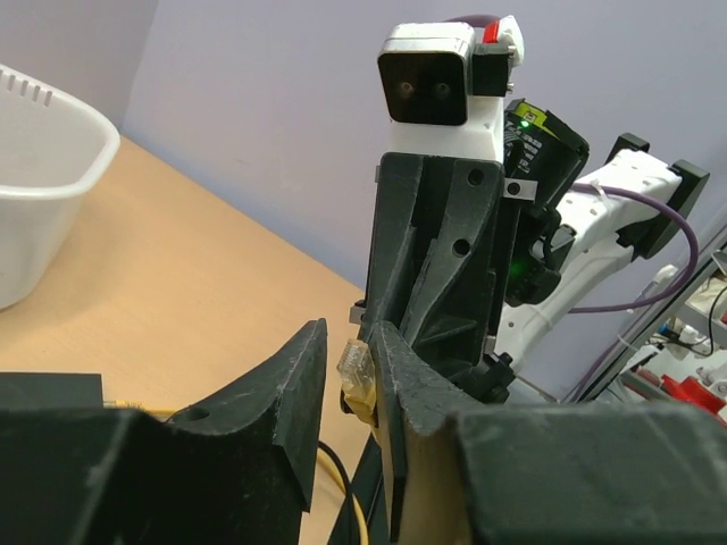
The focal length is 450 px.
### Find the depth of the spot at (110,115).
Roughly 85.6 centimetres

### The spot at (149,504) to the spot at (587,265), how far?
Roughly 51.6 centimetres

### What's the depth of the spot at (587,265) in this frame?
Roughly 48.5 centimetres

### Which of these two is further from the camera: the spot at (25,122), the spot at (114,358)?
The spot at (25,122)

### So how far away from us is the spot at (149,504) in this picture?
Roughly 4.2 centimetres

### Quick one: the spot at (100,208) nearer the lens than the spot at (216,201)?
Yes

### The spot at (216,201) and the spot at (100,208): distance?
Roughly 23.7 centimetres

